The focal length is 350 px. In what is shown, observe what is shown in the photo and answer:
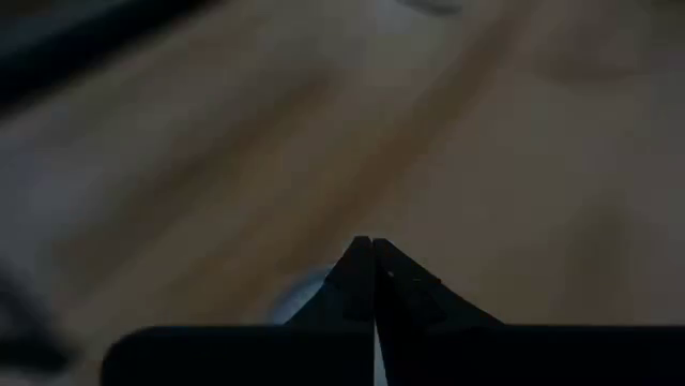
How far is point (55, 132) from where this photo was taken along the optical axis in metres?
0.236

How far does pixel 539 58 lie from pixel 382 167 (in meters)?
0.199

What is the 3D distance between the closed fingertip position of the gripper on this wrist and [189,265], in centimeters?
12.4

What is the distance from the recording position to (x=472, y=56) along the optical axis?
0.305m

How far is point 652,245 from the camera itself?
0.207 meters

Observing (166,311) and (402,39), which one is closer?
(166,311)

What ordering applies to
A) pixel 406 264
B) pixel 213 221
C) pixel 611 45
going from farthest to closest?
pixel 611 45, pixel 213 221, pixel 406 264

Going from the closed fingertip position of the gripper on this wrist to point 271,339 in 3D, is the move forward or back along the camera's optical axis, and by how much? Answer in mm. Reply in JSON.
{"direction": "back", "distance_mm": 74}

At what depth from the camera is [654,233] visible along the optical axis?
0.212 meters

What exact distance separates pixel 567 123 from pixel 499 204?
104 millimetres

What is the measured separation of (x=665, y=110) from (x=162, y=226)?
38.2cm

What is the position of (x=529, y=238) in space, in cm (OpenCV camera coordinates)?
(11.0, 2.5, 20.6)

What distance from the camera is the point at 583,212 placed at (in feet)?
0.716

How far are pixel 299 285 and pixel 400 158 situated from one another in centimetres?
10.9

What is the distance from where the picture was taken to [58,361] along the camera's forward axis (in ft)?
0.522

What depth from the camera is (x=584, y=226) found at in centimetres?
21.3

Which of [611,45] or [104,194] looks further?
[611,45]

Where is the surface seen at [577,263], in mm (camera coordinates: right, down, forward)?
(134, 39, 198)

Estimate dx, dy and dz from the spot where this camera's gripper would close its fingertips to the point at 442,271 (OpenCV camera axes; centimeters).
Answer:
(4.4, 2.3, 8.3)

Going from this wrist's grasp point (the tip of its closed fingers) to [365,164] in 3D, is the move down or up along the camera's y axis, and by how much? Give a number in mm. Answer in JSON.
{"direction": "up", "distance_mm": 40}

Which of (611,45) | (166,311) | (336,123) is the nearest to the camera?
(166,311)

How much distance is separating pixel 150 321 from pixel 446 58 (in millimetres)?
291

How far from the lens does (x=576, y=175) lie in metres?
0.235

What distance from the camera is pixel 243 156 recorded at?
0.759 ft

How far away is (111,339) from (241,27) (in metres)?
0.268

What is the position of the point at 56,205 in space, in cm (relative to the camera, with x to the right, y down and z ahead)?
(-17.2, 0.6, 20.5)

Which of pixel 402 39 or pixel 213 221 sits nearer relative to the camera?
pixel 213 221
